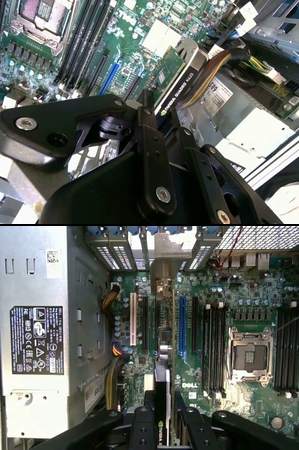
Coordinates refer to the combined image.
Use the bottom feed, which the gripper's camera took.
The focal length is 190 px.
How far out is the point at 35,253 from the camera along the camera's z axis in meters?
0.165

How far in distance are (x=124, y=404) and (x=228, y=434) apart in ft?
0.806

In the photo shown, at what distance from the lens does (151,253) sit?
9.34 inches

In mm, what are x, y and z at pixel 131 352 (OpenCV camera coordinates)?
(-31, 21, 310)

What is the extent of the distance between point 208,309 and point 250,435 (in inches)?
8.81

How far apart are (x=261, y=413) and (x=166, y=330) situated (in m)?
0.273

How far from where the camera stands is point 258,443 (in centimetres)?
8.6

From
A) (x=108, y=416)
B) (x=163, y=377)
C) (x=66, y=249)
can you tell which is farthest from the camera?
(x=66, y=249)

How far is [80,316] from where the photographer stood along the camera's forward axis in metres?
0.194

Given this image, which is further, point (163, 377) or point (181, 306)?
point (181, 306)

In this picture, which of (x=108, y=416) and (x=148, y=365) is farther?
(x=148, y=365)

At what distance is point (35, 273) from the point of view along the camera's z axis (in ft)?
0.548

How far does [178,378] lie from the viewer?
0.317 meters

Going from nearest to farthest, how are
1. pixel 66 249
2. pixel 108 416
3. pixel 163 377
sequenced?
pixel 108 416
pixel 163 377
pixel 66 249

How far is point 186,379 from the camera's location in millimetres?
317

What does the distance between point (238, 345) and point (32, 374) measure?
0.961 feet

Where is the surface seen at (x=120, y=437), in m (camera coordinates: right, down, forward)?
(-0.016, 0.053, 0.101)

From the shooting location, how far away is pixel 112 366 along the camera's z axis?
0.237m

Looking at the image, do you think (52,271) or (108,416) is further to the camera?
(52,271)

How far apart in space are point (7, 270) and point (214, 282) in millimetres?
274

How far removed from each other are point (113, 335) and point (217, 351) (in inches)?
6.93

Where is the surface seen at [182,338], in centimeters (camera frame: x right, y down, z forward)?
(5.4, -0.3, 30.5)

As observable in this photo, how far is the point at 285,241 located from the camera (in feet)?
0.777
